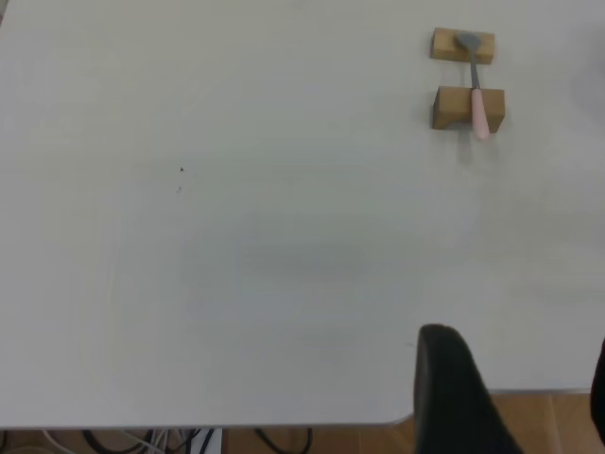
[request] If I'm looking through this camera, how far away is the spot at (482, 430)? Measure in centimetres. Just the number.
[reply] 8.6
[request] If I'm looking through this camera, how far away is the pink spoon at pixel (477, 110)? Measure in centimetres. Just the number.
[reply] 53.1
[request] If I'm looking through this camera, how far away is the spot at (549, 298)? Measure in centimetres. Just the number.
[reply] 49.2
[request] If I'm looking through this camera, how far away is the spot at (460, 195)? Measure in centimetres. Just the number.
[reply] 53.6
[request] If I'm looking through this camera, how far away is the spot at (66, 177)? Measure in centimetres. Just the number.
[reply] 54.9
